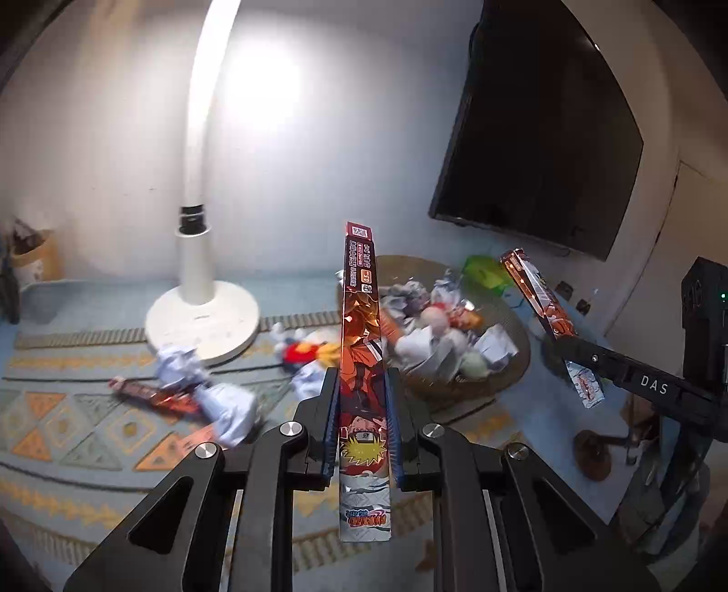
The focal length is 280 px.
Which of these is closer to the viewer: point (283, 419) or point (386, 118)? Point (283, 419).
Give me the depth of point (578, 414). 32.5 cm.
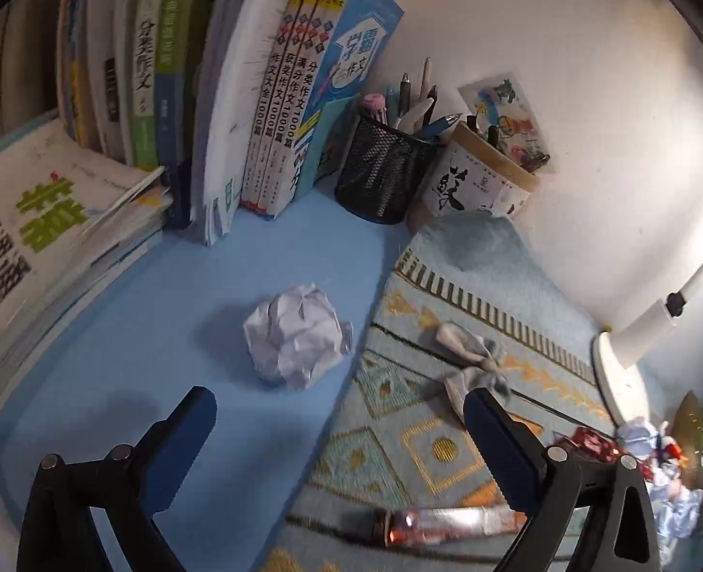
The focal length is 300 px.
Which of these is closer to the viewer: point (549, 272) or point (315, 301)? Point (315, 301).
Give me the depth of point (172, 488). 6.0 cm.
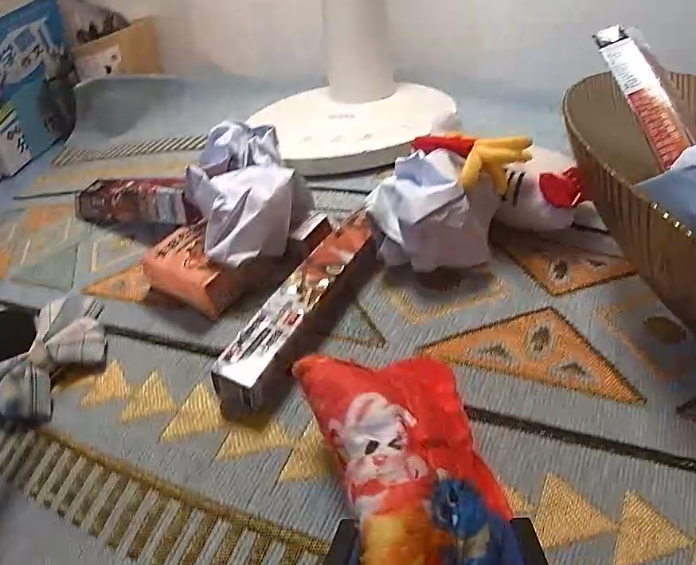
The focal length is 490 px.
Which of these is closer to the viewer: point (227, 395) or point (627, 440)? Point (627, 440).
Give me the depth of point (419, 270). 20.5 cm.
